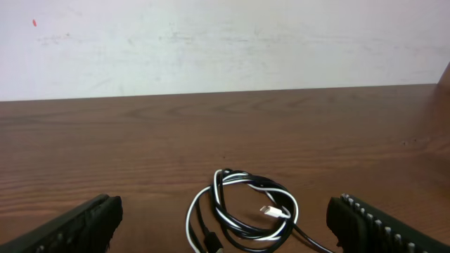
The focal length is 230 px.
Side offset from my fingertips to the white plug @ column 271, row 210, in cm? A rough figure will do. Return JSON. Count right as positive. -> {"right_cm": 6}
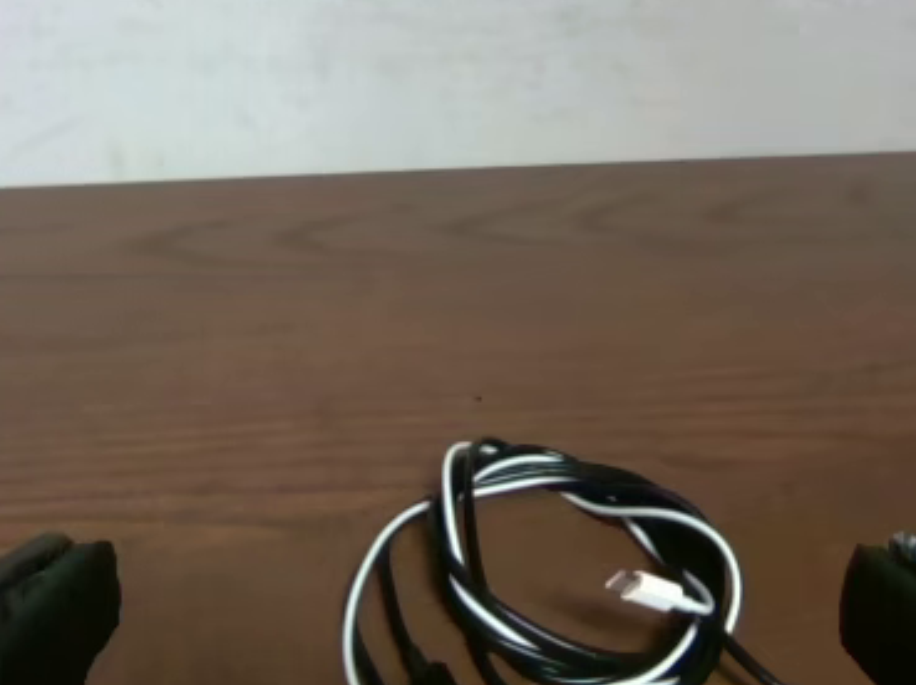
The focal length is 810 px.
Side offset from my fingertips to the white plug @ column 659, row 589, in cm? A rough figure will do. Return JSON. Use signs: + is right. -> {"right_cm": 6}
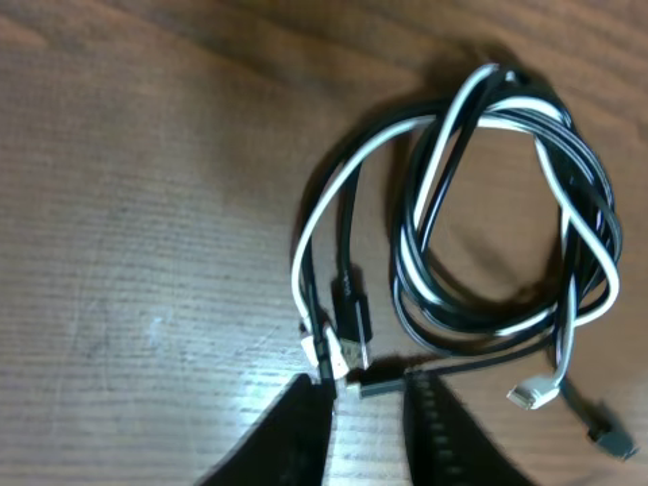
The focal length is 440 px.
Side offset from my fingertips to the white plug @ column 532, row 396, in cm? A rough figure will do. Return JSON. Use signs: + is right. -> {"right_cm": 8}
